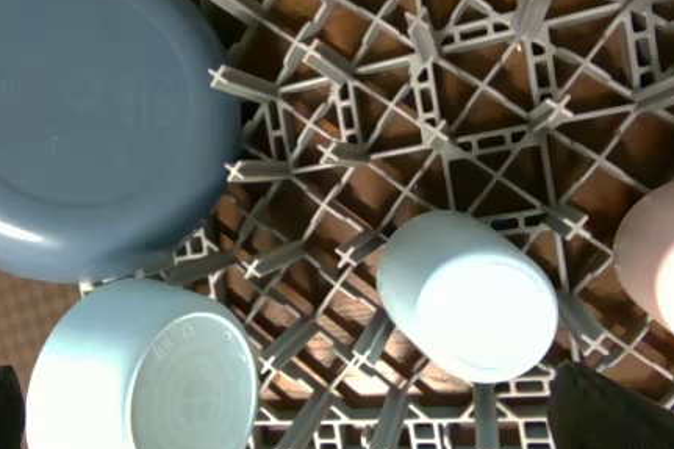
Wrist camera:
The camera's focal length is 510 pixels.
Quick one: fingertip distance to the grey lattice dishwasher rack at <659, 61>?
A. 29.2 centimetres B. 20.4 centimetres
A. 29.2 centimetres
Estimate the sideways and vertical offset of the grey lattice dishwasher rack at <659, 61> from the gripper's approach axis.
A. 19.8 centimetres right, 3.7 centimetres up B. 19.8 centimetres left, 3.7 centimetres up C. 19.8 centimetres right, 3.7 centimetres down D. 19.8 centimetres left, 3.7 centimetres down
A. 19.8 centimetres right, 3.7 centimetres up
